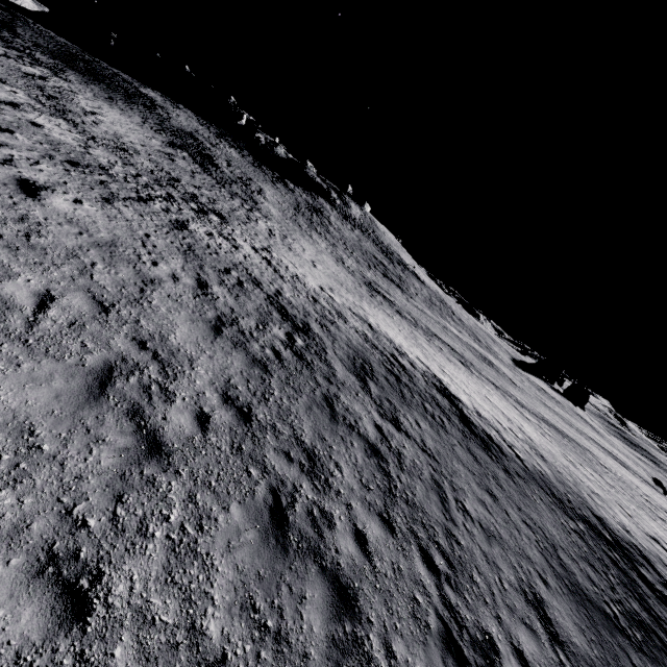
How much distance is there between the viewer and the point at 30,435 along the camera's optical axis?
4.84m

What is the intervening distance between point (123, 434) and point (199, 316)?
4720 mm

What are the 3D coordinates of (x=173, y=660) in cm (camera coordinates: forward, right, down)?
(395, -190, 387)

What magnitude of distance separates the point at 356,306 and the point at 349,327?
22.9 ft

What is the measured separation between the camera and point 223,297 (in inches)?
465

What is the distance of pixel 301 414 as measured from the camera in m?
8.96

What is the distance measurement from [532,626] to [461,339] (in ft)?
145

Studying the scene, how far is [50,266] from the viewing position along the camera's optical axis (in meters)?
7.80

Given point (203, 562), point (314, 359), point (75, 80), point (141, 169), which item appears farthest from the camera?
point (75, 80)

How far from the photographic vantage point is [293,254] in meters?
27.8

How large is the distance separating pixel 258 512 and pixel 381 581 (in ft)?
9.06

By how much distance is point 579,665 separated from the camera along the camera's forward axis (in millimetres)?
7637

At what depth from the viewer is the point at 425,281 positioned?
254 ft

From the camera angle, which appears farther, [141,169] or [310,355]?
[141,169]

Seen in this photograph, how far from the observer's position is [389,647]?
218 inches

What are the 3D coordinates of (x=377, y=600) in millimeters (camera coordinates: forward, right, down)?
(6043, 803, 4844)

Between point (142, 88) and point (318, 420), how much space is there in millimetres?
67538

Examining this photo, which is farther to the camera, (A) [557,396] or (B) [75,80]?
(A) [557,396]

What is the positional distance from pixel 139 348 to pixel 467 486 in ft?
34.8

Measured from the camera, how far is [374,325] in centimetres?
2250

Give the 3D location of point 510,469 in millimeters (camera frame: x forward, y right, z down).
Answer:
(14227, 7536, 5802)

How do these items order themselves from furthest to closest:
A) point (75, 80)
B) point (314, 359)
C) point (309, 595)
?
point (75, 80) → point (314, 359) → point (309, 595)

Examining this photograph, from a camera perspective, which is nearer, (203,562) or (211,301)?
(203,562)
